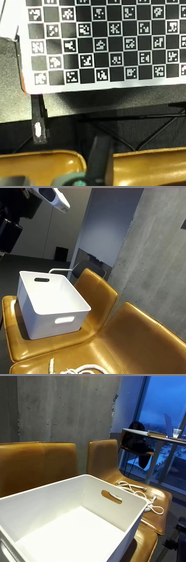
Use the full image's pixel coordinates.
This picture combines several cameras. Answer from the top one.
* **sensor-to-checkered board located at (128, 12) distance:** 484 millimetres.
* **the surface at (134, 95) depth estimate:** 552 millimetres.
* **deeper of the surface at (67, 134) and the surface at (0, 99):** The surface at (67, 134).
